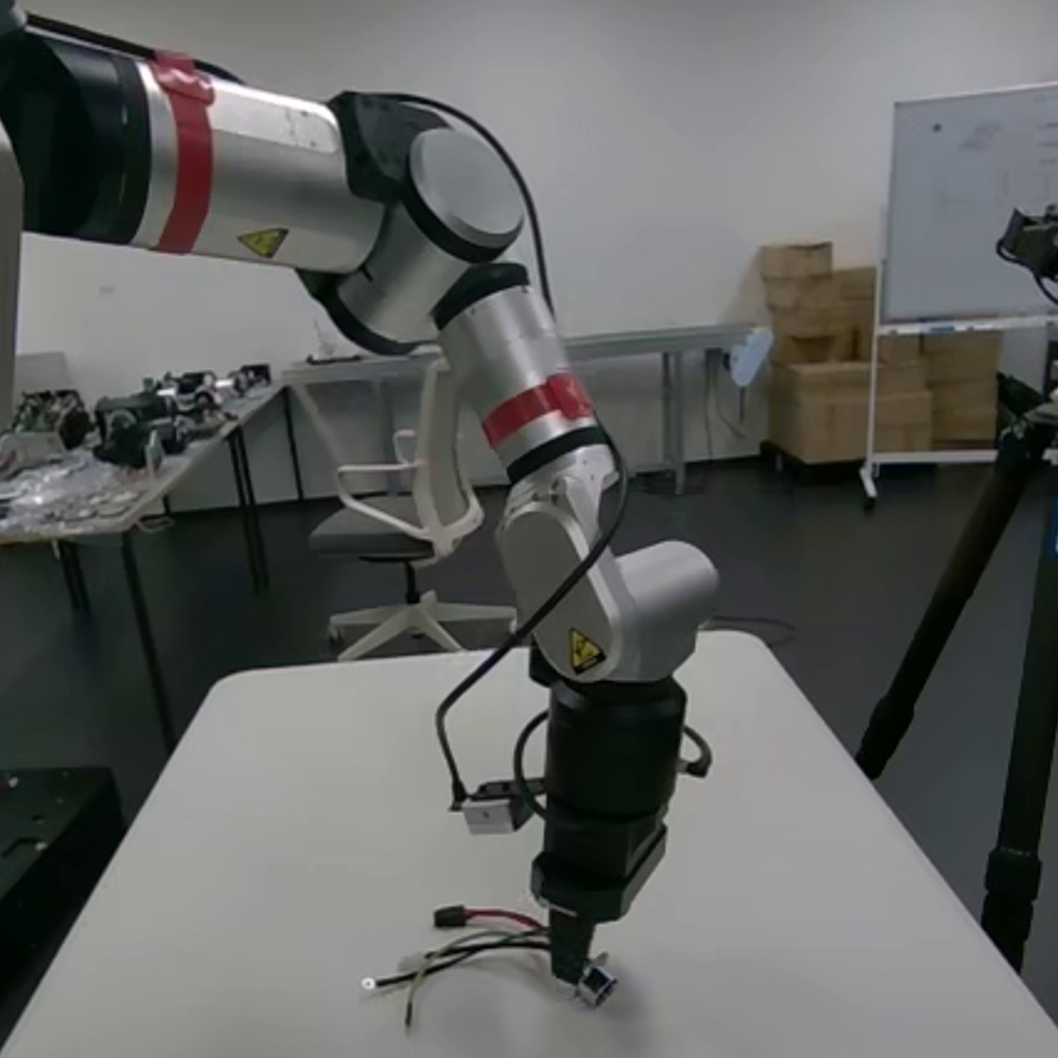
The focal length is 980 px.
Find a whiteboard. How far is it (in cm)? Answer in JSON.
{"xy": [952, 182], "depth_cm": 413.0}
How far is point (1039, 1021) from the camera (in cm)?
63.8
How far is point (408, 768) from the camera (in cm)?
104.2
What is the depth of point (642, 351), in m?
4.813
